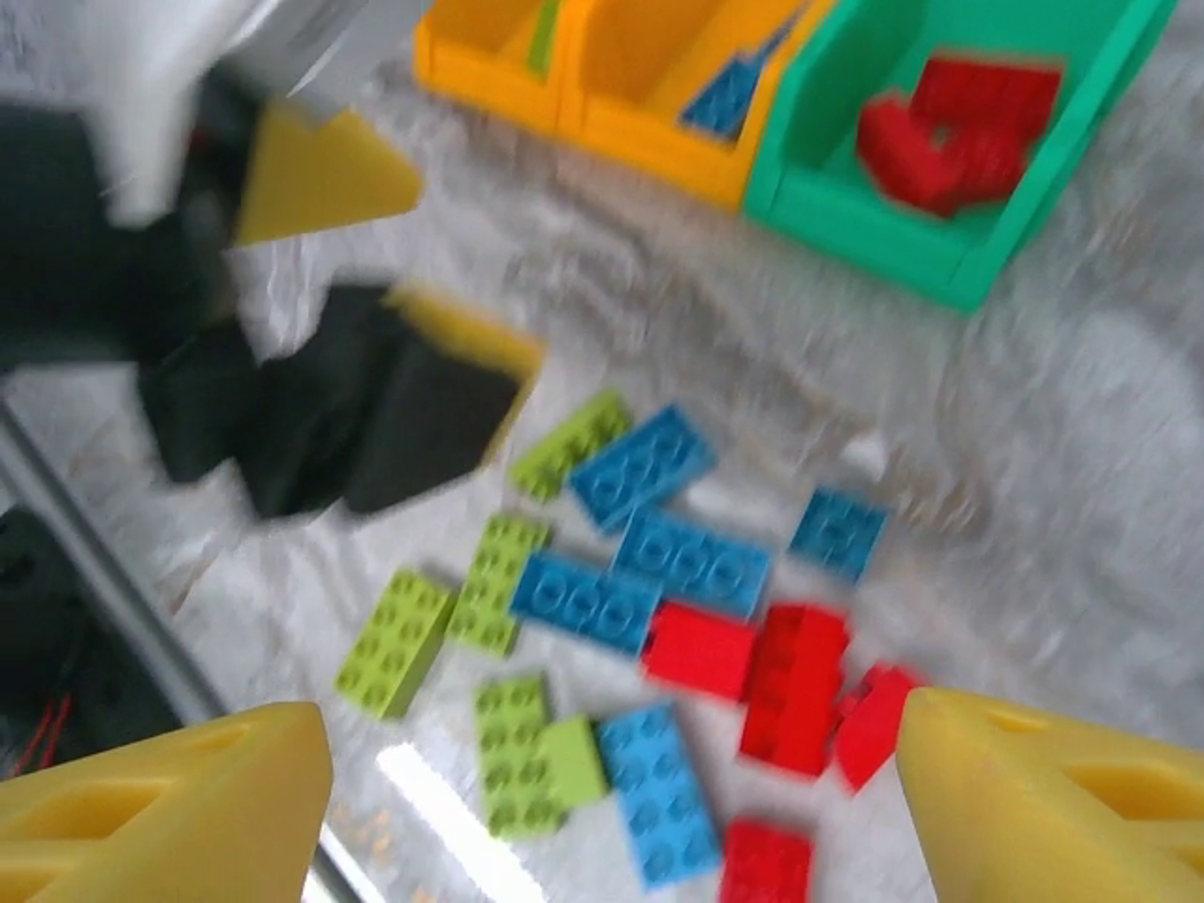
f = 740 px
the lime green brick at column 396, row 649 long side ... 6.3 centimeters
the lime green brick at column 396, row 649 width (real) ... 3.5 centimeters
spatial distance the blue brick at column 663, row 804 to the lime green brick at column 396, row 649 ... 13.7 centimeters
